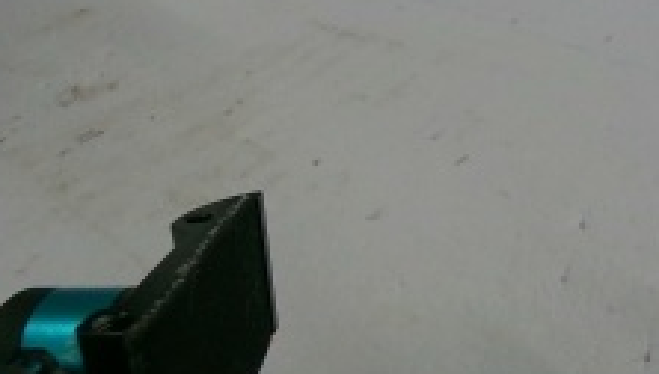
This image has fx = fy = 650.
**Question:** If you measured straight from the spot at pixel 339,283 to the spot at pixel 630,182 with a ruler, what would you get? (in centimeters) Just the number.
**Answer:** 8.5

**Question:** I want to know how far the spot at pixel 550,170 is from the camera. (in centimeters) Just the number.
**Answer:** 18.0

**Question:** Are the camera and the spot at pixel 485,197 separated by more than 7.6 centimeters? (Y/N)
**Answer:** Y

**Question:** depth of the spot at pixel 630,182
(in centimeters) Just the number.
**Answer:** 17.0

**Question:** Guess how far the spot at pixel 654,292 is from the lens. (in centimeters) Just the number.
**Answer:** 14.2

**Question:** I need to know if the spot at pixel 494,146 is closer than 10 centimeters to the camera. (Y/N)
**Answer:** N

